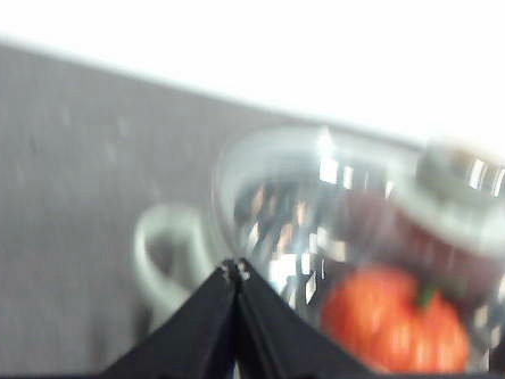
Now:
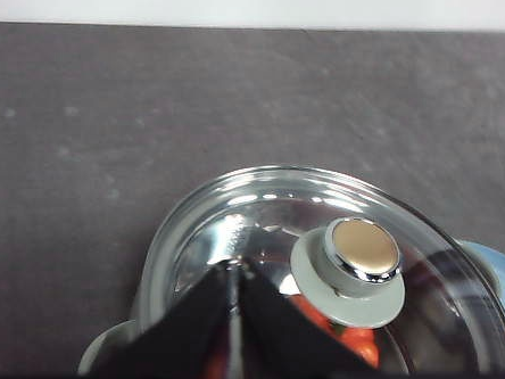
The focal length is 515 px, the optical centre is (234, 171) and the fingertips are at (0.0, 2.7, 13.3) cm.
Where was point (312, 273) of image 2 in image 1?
[414, 186]
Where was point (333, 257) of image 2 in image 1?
[442, 164]
